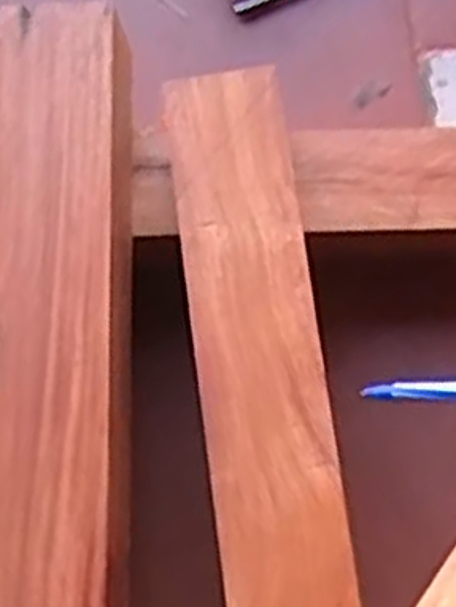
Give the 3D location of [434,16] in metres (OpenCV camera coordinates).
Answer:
(0.119, -0.165, 0.624)

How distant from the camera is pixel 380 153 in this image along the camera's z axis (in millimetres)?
546

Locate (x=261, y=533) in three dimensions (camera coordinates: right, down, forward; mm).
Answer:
(14, 97, 455)

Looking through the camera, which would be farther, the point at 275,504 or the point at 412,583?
the point at 412,583

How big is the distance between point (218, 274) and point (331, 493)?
108mm

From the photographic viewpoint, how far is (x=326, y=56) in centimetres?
61.9

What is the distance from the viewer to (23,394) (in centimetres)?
47.6

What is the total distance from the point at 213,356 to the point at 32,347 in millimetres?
78

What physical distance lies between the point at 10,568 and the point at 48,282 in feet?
0.404

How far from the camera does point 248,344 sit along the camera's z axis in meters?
0.477

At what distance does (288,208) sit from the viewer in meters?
0.487

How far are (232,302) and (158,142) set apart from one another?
11.9 centimetres

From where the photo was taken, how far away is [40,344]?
1.573 feet

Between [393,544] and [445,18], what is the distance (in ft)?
0.983

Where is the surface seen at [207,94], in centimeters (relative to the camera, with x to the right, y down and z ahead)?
(-0.9, -9.5, 50.2)

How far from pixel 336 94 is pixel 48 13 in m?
0.173

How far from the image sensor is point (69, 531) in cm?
46.1

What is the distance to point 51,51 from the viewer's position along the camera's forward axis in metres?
0.515

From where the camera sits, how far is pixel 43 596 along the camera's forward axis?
0.453 m
